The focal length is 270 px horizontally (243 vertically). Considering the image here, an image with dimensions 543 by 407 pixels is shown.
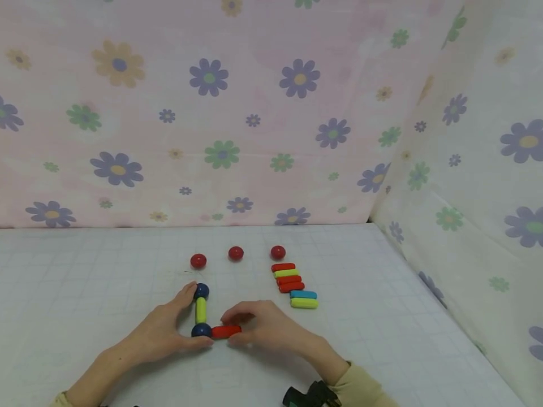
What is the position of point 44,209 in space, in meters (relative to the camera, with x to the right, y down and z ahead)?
(-0.508, 0.014, 0.543)

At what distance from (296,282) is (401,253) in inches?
11.70

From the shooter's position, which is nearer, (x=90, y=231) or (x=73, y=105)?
(x=73, y=105)

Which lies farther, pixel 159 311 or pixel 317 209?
pixel 317 209

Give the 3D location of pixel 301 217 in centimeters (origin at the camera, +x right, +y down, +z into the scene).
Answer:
(7.8, 4.2, 72.7)

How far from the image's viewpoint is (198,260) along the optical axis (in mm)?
557

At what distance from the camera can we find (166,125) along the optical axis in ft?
1.477

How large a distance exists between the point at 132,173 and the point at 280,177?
315mm

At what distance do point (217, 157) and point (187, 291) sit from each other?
0.954 ft

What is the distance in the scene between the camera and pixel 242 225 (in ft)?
2.297

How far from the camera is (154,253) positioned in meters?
0.576

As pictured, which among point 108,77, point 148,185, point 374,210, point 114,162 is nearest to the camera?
point 108,77

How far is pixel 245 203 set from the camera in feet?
2.098

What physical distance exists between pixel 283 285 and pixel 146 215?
36.2cm

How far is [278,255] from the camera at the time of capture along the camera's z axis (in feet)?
2.023

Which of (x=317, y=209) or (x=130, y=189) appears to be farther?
(x=317, y=209)

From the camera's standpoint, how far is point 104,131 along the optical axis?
0.433m

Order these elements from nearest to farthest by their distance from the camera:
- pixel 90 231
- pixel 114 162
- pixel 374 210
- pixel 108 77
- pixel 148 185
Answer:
pixel 108 77 → pixel 114 162 → pixel 148 185 → pixel 90 231 → pixel 374 210

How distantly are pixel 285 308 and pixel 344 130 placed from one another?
40.9cm

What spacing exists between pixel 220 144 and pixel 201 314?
1.150 ft

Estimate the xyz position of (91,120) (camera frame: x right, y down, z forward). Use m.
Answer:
(-0.303, -0.156, 0.417)

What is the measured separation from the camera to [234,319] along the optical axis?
1.547 ft

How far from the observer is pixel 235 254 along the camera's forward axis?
592 mm
